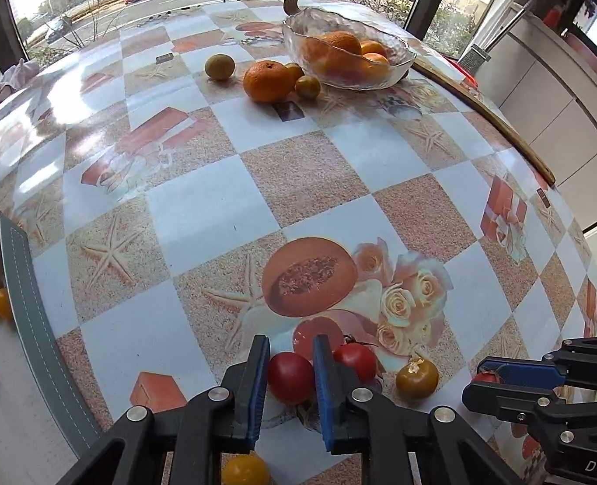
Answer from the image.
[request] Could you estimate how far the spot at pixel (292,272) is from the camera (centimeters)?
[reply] Maybe 14.2 centimeters.
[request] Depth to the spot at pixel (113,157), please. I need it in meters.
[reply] Roughly 0.160 meters.
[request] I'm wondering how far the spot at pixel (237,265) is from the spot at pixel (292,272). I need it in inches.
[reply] Close to 1.1 inches.
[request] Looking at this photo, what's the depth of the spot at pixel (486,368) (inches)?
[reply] Somewhere near 4.6 inches.
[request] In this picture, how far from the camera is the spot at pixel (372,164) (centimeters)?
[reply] I'd estimate 18.4 centimeters.
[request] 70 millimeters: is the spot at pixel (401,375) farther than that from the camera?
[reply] yes
